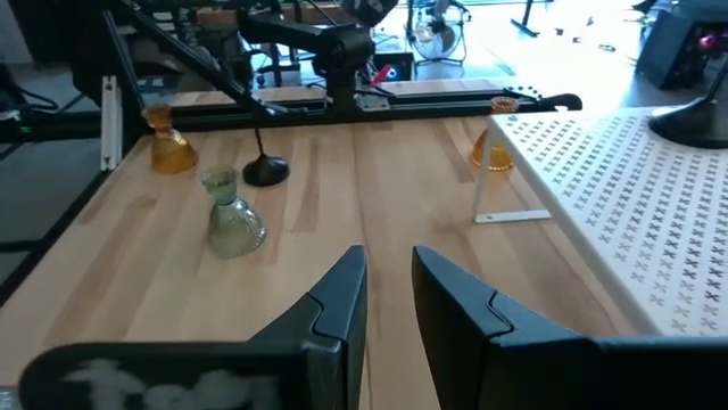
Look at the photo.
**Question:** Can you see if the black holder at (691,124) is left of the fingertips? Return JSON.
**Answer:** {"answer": false}

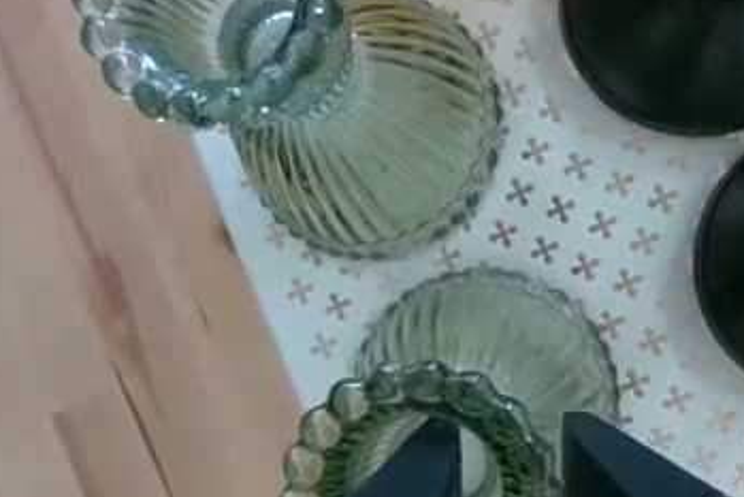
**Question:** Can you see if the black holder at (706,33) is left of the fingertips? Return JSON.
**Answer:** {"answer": false}

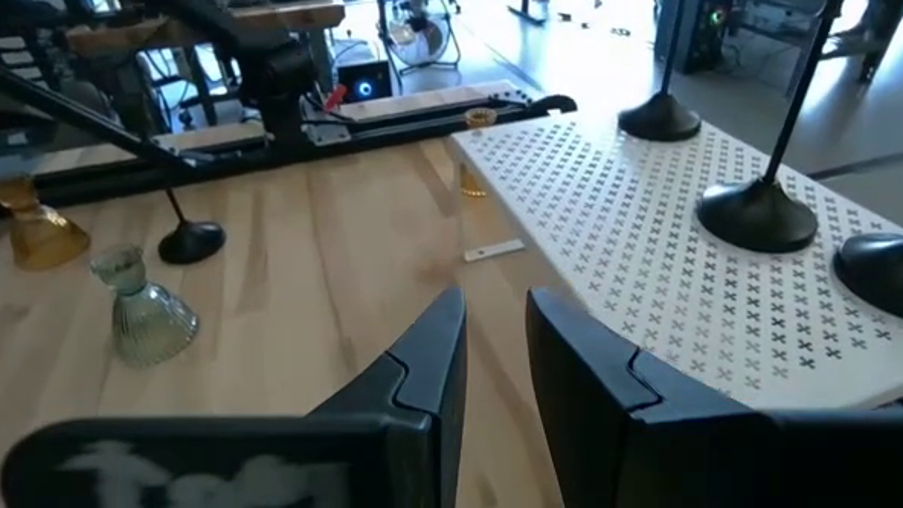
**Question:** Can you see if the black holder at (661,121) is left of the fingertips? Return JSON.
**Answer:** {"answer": false}

